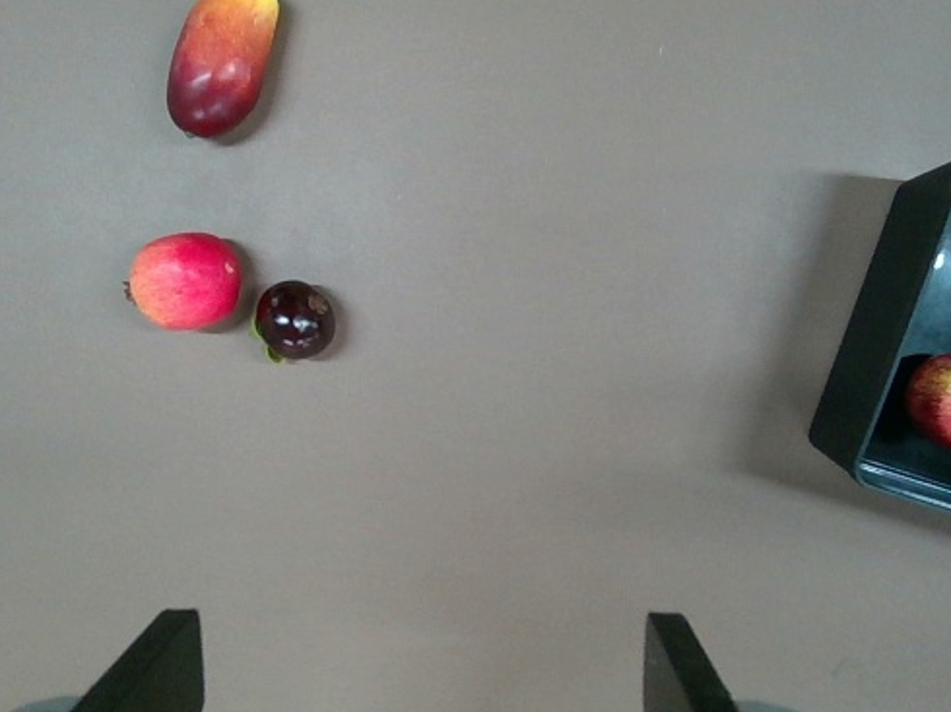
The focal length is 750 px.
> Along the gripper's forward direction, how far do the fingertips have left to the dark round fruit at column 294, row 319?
15.9 inches.
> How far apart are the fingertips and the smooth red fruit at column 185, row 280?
17.5 inches.
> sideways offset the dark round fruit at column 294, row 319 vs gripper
Left: 4.8 inches.
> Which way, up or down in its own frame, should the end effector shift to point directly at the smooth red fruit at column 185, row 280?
Up.
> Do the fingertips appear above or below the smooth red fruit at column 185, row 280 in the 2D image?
Below.
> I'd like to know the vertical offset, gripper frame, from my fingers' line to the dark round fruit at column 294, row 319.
Up: 2.5 inches.
